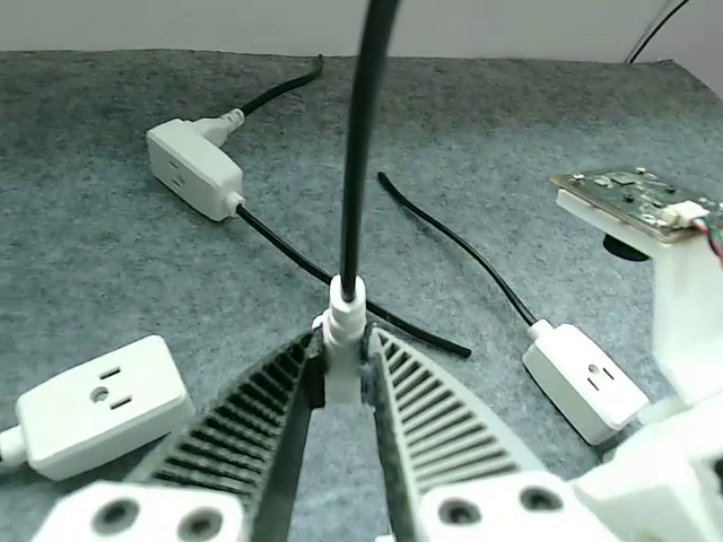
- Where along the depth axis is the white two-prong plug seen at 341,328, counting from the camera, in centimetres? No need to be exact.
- Its depth is about 12 centimetres.
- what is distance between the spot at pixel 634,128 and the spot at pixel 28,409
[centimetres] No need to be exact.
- Approximately 49 centimetres.
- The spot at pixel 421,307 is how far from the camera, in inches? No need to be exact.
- About 10 inches from the camera.
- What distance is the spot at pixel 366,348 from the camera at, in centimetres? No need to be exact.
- Depth: 13 centimetres.
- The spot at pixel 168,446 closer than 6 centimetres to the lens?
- no
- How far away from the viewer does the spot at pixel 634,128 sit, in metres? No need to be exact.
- The spot at pixel 634,128 sits about 0.46 metres away.
